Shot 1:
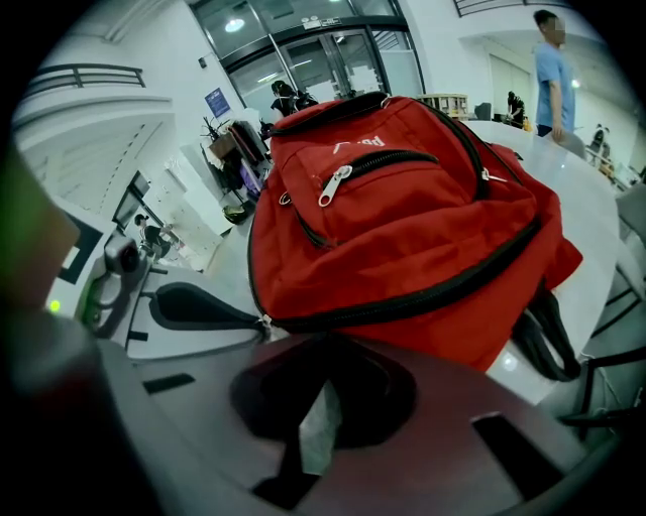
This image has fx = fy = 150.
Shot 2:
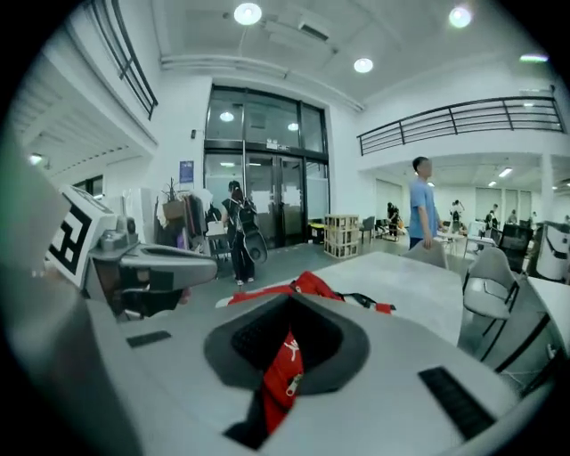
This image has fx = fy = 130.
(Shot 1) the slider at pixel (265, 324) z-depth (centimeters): 12.1
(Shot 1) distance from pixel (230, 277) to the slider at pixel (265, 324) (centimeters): 176.6
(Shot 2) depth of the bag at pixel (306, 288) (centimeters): 41.2
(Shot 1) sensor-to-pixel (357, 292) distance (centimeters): 10.2
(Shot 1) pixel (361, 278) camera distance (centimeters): 10.4
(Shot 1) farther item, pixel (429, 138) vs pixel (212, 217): pixel (212, 217)
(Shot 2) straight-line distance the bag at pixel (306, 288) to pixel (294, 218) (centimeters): 320.4
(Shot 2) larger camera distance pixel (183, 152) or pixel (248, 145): pixel (248, 145)
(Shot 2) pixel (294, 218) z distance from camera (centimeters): 358.7
